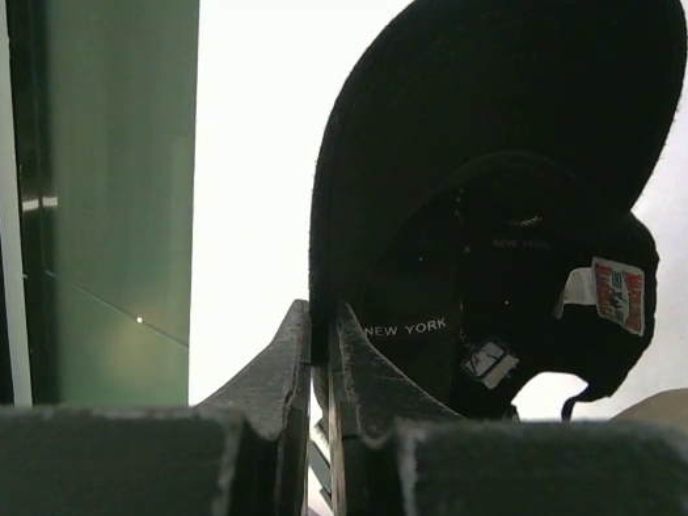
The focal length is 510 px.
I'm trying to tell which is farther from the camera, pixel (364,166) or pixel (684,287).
pixel (684,287)
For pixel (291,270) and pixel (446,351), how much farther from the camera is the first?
approximately 0.571 m
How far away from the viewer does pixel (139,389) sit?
approximately 1.491 m
